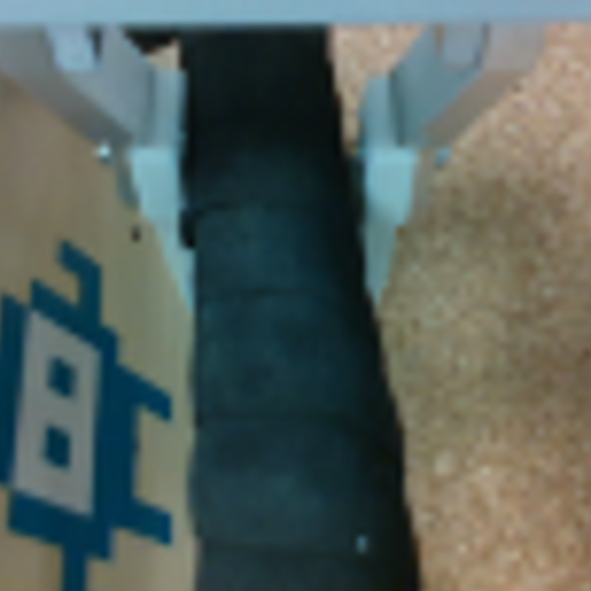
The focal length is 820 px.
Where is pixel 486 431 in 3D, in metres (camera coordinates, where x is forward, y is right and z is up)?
(0.257, 0.060, -0.043)

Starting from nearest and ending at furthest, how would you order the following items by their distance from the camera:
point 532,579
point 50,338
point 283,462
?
point 283,462 < point 50,338 < point 532,579

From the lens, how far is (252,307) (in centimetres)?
12.0

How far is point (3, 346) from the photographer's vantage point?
0.136 m

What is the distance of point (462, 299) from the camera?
0.919 ft

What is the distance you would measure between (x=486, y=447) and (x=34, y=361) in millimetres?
157

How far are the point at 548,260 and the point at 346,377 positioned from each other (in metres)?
0.178

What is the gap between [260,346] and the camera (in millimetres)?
117

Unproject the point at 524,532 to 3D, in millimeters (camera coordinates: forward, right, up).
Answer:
(240, 67, -69)

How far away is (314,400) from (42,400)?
56 millimetres

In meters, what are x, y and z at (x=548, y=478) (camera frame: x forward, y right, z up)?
(0.244, 0.075, -0.054)

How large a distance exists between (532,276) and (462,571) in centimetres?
9.8

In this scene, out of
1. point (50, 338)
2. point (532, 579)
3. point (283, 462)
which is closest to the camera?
point (283, 462)

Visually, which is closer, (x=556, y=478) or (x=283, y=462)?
(x=283, y=462)

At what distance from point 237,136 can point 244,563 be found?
0.228 ft

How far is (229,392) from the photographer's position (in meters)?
0.116

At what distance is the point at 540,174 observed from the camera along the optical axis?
0.290 meters

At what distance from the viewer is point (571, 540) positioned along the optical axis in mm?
234

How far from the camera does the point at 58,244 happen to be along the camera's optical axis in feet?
0.518

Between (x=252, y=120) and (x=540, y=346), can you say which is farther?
(x=540, y=346)

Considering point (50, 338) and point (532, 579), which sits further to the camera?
point (532, 579)

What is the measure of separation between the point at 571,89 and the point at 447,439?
0.138m

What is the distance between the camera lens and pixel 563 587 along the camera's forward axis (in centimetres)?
23.0
